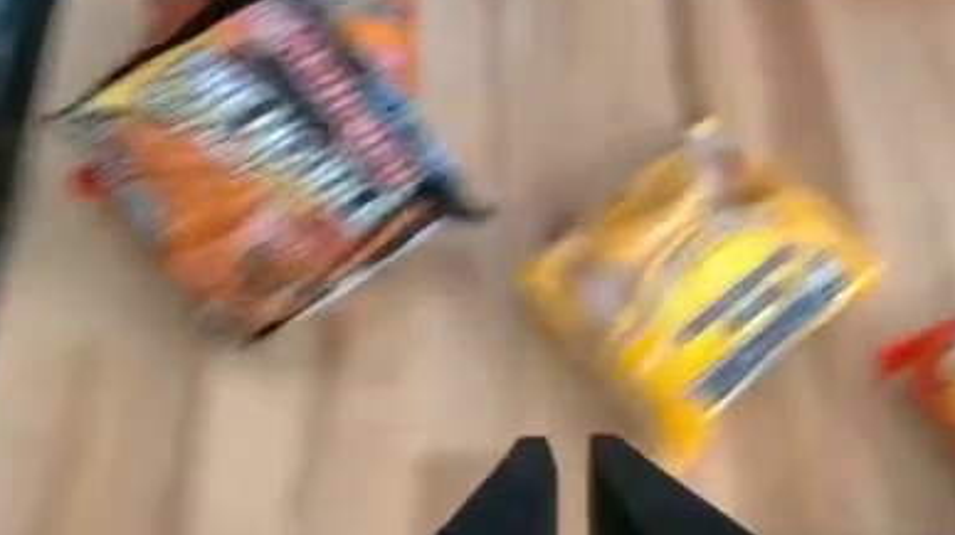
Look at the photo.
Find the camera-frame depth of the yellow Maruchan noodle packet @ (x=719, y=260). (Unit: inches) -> 13.6
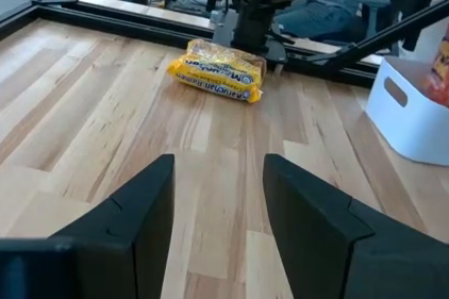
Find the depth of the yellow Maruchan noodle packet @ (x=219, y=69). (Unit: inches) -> 18.1
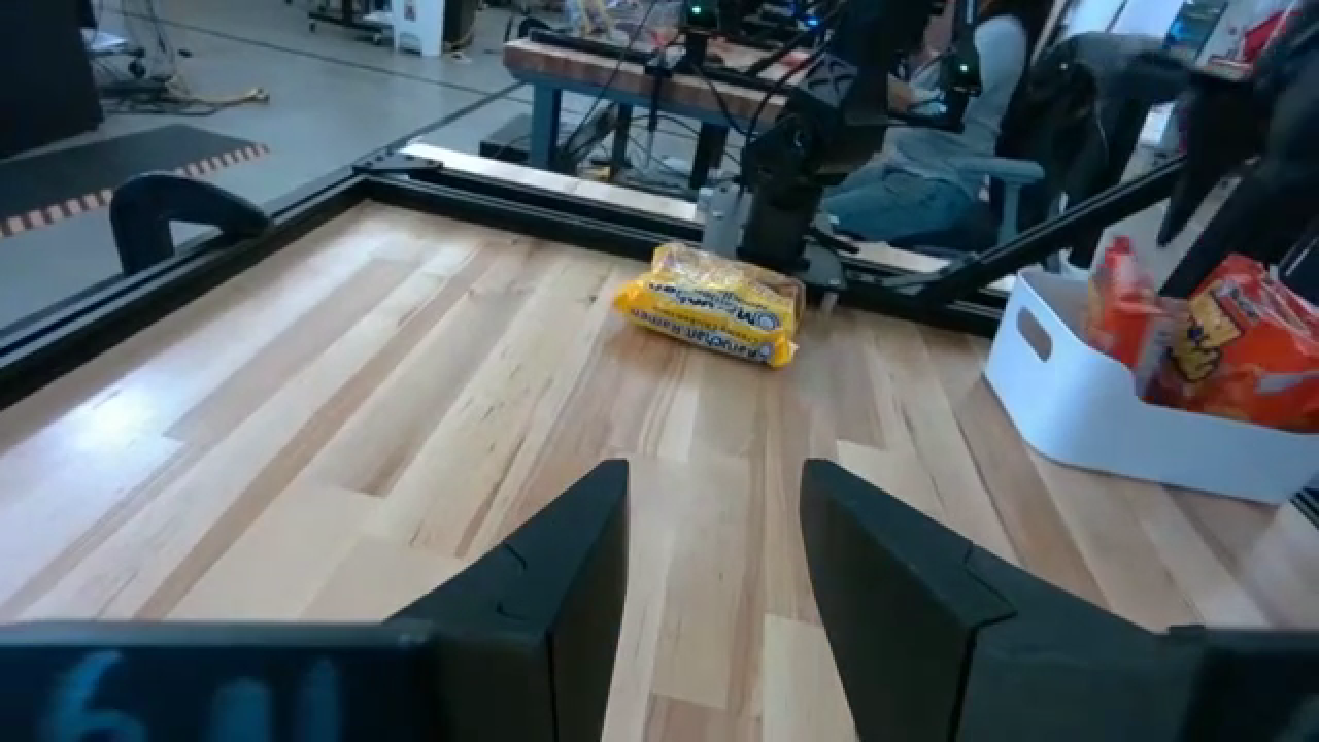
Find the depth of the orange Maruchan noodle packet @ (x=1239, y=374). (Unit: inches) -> 16.4
